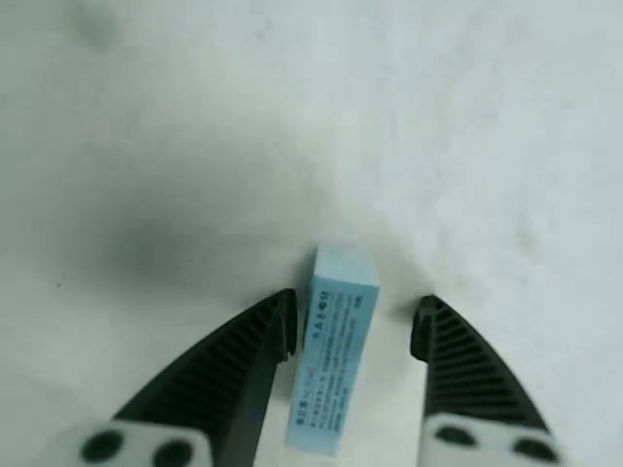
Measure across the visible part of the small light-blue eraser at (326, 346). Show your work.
Physical size ≈ 1.5 cm
Opposite edges: (304, 343), (362, 353)
Size in pixels = √((362 - 304)² + (353 - 343)²) = 59 px
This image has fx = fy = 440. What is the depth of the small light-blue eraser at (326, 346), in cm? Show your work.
Depth = focal length · physical size / size in pixels = 440 · 1.5 / 59 = 11.2 cm
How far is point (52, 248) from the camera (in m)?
0.13
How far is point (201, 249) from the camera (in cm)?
12.7
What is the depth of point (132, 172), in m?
0.12
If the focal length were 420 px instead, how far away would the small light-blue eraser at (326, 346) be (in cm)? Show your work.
Depth = focal length · physical size / size in pixels = 420 · 1.5 / 59 = 10.7 cm
